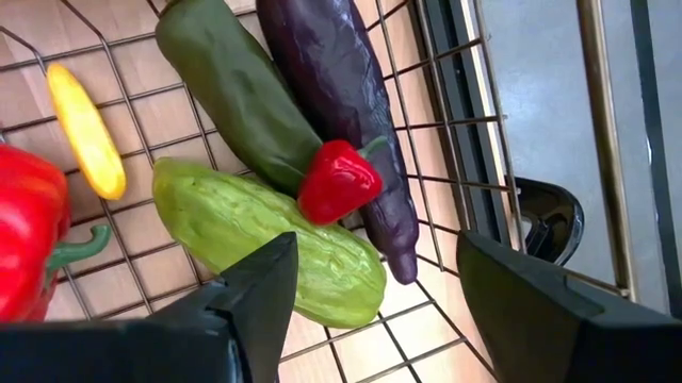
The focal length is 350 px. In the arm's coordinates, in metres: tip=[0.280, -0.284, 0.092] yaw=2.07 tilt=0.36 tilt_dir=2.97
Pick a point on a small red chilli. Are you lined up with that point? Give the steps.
Small red chilli: pixel (340, 178)
Spot straight below the gripper: (337, 224)
Error right in the image ≈ -0.002 m
Error up in the image ≈ 0.022 m
Image right, in the arm's axes = (cos(yaw), sin(yaw)) = (cos(2.07), sin(2.07)) = (-0.479, 0.878)
Image up, in the arm's axes = (-sin(yaw), cos(yaw)) = (-0.878, -0.479)
Move = error right * image right + error up * image up = -0.002 * (-0.479, 0.878) + 0.022 * (-0.878, -0.479) = (-0.018, -0.012) m
Goal = tip + move = (0.280, -0.284) + (-0.018, -0.012) = (0.262, -0.296) m
Length of the move = sqrt((-0.018)^2 + (-0.012)^2) = 0.022 m
Lined up (within 0.02 m)? 0.022 >= 0.02, so no
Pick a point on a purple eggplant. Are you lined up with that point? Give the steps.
Purple eggplant: pixel (336, 106)
Spot straight below the gripper: (337, 224)
Error right in the image ≈ 0.000 m
Error up in the image ≈ 0.054 m
Image right, in the arm's axes = (cos(yaw), sin(yaw)) = (cos(2.07), sin(2.07)) = (-0.479, 0.878)
Image up, in the arm's axes = (-sin(yaw), cos(yaw)) = (-0.878, -0.479)
Move = error right * image right + error up * image up = 0.000 * (-0.479, 0.878) + 0.054 * (-0.878, -0.479) = (-0.047, -0.026) m
Goal = tip + move = (0.280, -0.284) + (-0.047, -0.026) = (0.233, -0.310) m
Length of the move = sqrt((-0.047)^2 + (-0.026)^2) = 0.054 m
Lined up (within 0.02 m)? 0.054 >= 0.02, so no
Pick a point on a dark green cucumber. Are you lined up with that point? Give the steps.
Dark green cucumber: pixel (237, 90)
Spot straight below the gripper: (337, 224)
Error right in the image ≈ -0.043 m
Error up in the image ≈ 0.059 m
Image right, in the arm's axes = (cos(yaw), sin(yaw)) = (cos(2.07), sin(2.07)) = (-0.479, 0.878)
Image up, in the arm's axes = (-sin(yaw), cos(yaw)) = (-0.878, -0.479)
Move = error right * image right + error up * image up = -0.043 * (-0.479, 0.878) + 0.059 * (-0.878, -0.479) = (-0.031, -0.066) m
Goal = tip + move = (0.280, -0.284) + (-0.031, -0.066) = (0.249, -0.350) m
Length of the move = sqrt((-0.031)^2 + (-0.066)^2) = 0.073 m
Lined up (within 0.02 m)? 0.073 >= 0.02, so no
